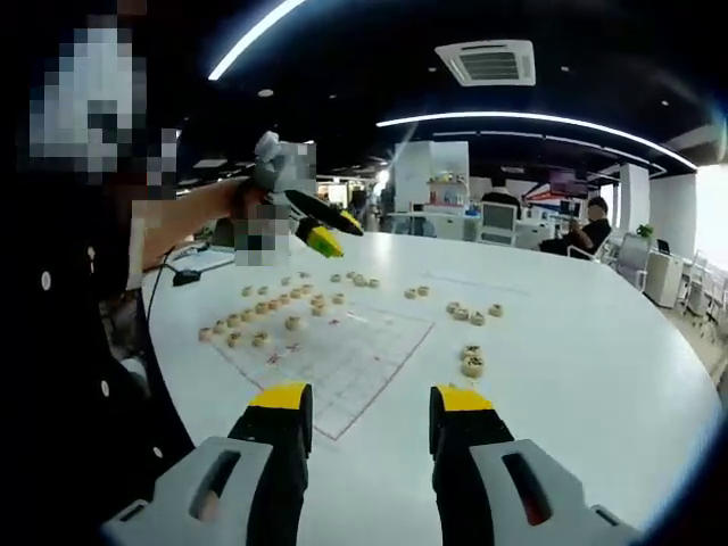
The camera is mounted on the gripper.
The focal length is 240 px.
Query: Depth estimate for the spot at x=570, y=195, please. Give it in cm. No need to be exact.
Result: The spot at x=570, y=195 has a depth from the camera of 208 centimetres.
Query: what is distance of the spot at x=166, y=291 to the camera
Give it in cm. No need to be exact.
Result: In this image, the depth of the spot at x=166, y=291 is roughly 49 centimetres.
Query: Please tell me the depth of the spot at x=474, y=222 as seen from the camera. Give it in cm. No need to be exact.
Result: Along the camera's viewing axis, the spot at x=474, y=222 is 304 centimetres out.
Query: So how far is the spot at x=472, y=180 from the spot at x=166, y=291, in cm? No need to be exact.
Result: Measured in 3D, the distance from the spot at x=472, y=180 to the spot at x=166, y=291 is 566 centimetres.
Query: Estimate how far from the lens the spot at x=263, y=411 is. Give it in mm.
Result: The z-distance from the camera to the spot at x=263, y=411 is 74 millimetres.
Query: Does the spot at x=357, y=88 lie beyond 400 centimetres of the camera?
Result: No.
